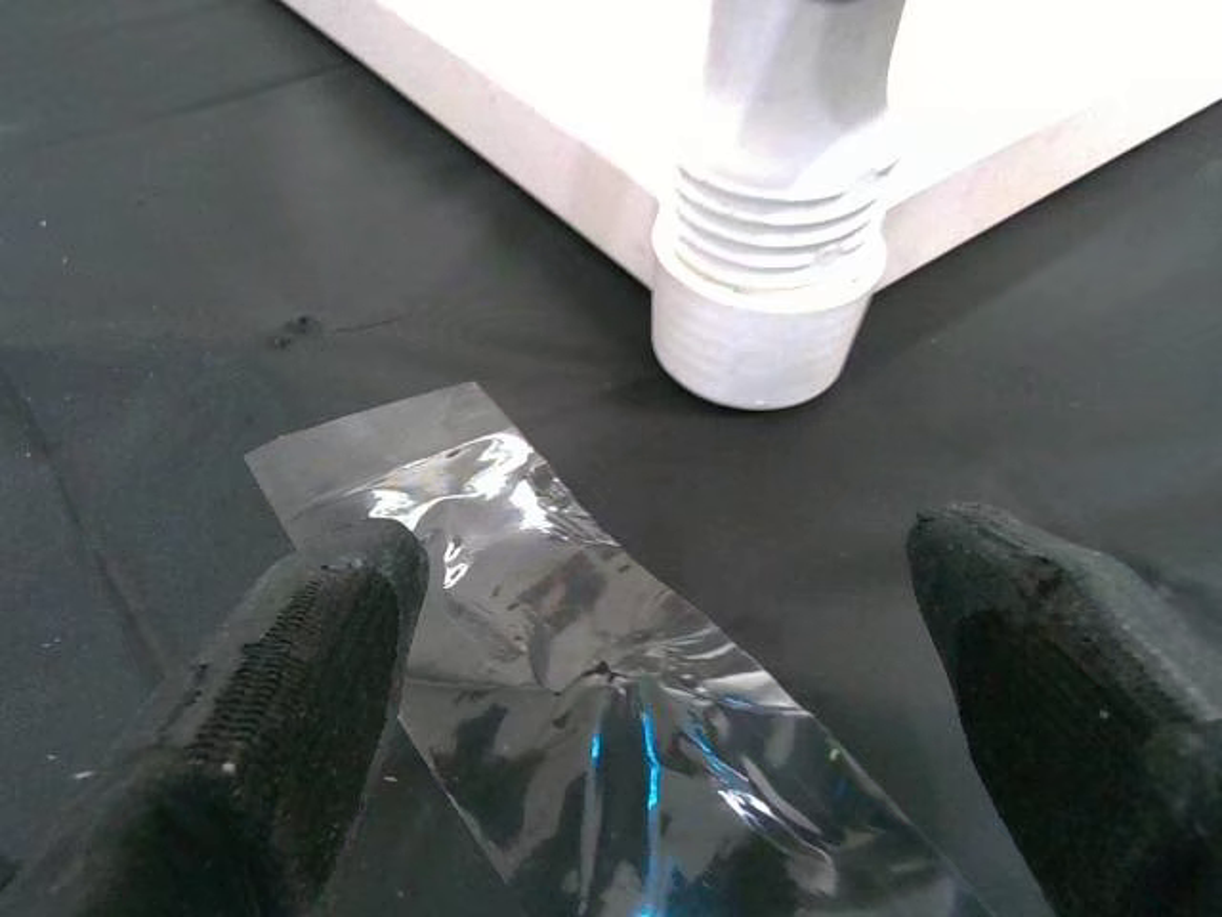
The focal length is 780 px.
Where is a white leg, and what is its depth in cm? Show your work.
Location: (770, 253)
Opposite edges: (673, 190), (882, 210)
Apparent span = √((882 − 673)² + (210 − 190)²) = 210 px
Actual span ≈ 4.1 cm
Distance = focal length × actual span ÷ apparent span = 780 × 4.1 ÷ 210 = 15.2 cm
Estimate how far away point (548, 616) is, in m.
0.15
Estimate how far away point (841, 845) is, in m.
0.12
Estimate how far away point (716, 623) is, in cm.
14.7
